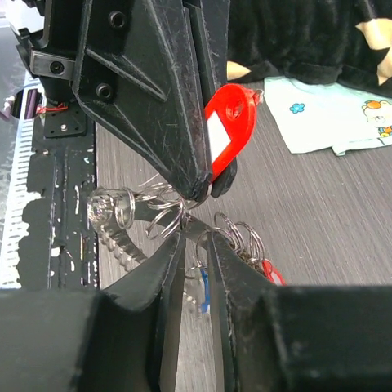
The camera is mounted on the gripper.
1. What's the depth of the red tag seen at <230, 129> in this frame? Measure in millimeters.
Approximately 101 millimeters.
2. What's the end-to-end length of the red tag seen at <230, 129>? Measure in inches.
Approximately 1.2 inches.
